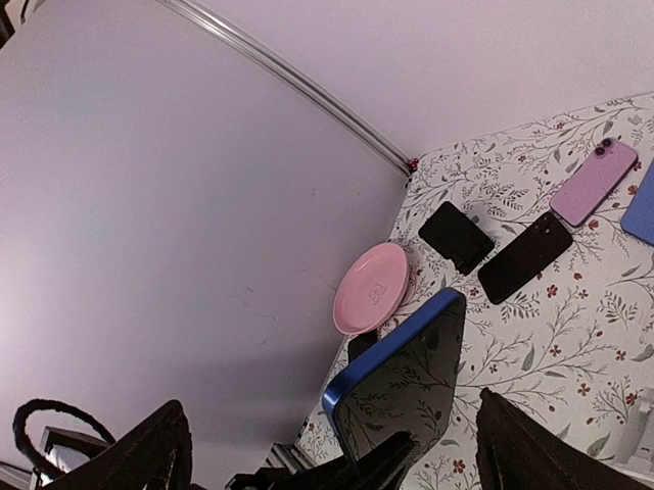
how far is the blue phone at (x=395, y=388) off the gripper centerline, left or right?
Looks like 2.4cm to the right.

Camera distance of the blue phone at (x=395, y=388)?
I'd estimate 12.3cm.

